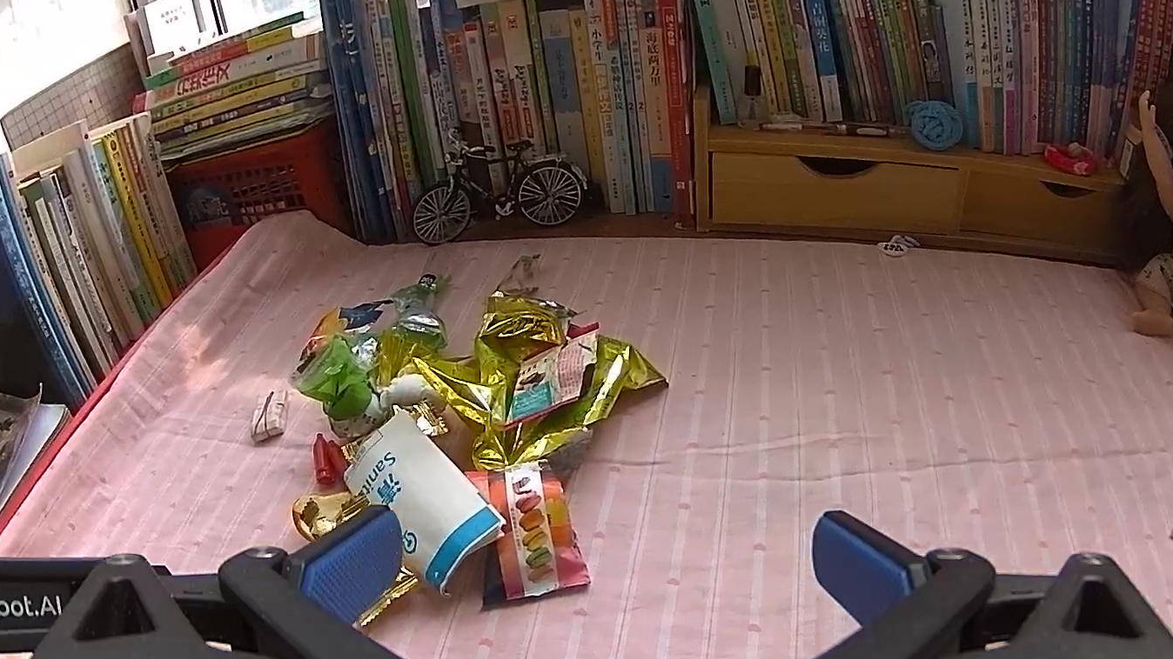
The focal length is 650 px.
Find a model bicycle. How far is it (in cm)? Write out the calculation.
Location: (545, 189)
Edge pixels: (436, 186), (579, 207)
Apparent span = √((579 − 436)² + (207 − 186)²) = 145 px
Real span ≈ 14.2 cm
Depth = focal length × real span / apparent span = 650 × 14.2 / 145 = 63.7 cm
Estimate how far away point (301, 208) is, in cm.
61.6
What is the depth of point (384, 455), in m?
0.362
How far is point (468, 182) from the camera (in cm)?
60.8
